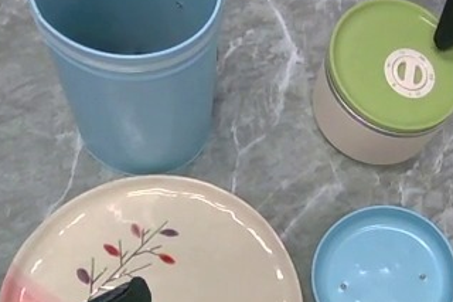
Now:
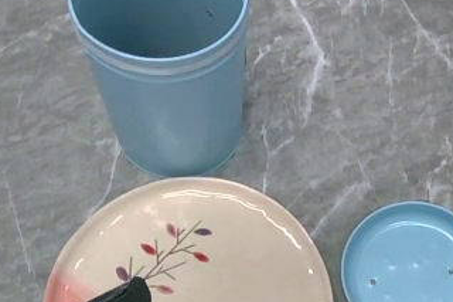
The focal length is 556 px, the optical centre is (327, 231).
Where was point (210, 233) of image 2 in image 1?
[176, 234]
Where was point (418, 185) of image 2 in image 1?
[390, 187]
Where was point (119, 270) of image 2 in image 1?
[80, 271]
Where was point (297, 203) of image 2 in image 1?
[268, 204]
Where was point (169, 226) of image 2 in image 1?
[133, 226]
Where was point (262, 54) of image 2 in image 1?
[233, 47]
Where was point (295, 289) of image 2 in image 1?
[264, 293]
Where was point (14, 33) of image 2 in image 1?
out of view
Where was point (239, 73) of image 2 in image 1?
[211, 70]
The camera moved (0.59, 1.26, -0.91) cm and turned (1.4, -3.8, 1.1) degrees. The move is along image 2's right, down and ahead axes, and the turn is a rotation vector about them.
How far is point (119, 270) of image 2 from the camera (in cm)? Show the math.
In image 1: (80, 271)
Lens distortion: small
Corrected for the turn = (80, 271) rotated by (-1.4, 3.8, -1.1) degrees = (123, 288)
Parallax in y = 288 - 270 = 18 px
Pixels from centre = 288 - 231 = 57 px
Depth = (focal length × move down - pixels from centre × move ahead) / parallax = (556 × 1.26 - 57 × (-0.91)) / 18 = (700.56 - (-51.87)) / 18 = 752.43 / 18 = 41.8 cm
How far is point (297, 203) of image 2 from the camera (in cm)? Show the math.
In image 1: (268, 204)
Lens distortion: small
Corrected for the turn = (268, 204) rotated by (-1.4, 3.8, -1.1) degrees = (305, 218)
Parallax in y = 218 - 203 = 15 px
Pixels from centre = 218 - 231 = -13 px
Depth = (focal length × move down - pixels from centre × move ahead) / parallax = (556 × 1.26 - (-13) × (-0.91)) / 15 = (700.56 - 11.83) / 15 = 688.73 / 15 = 45.9 cm
